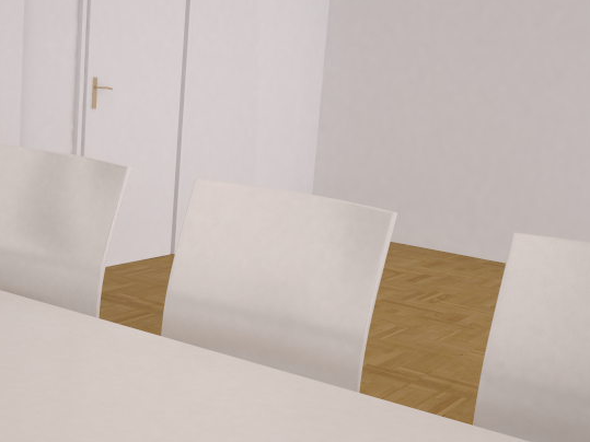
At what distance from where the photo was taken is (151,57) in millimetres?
5287

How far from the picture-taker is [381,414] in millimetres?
1338

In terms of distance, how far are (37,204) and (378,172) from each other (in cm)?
460

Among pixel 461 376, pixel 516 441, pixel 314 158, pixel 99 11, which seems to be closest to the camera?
pixel 516 441

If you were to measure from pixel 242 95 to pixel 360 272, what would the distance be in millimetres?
4390

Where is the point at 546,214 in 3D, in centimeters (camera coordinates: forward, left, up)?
(614, -158, 4)

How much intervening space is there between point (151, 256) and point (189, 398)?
169 inches

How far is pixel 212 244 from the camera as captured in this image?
2.02 meters

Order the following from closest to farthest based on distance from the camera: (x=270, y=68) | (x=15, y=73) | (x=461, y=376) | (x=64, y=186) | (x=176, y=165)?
(x=64, y=186) < (x=461, y=376) < (x=15, y=73) < (x=176, y=165) < (x=270, y=68)

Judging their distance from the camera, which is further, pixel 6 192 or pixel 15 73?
pixel 15 73

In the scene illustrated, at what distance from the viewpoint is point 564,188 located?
6.07m

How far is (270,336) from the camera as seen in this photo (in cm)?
193

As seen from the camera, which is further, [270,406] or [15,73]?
[15,73]

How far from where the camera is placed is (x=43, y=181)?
2317 millimetres

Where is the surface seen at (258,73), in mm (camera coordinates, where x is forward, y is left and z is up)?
(6222, 232, 941)

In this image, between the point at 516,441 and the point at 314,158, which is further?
the point at 314,158

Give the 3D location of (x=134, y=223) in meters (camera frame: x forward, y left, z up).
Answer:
(5.38, 0.90, -0.02)

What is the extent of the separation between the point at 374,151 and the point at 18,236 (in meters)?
4.62

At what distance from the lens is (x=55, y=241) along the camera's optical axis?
7.38ft

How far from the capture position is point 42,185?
2.32 m

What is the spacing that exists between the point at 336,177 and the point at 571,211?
1.68 meters

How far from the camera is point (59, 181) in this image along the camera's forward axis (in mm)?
2294

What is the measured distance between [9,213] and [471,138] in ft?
14.6
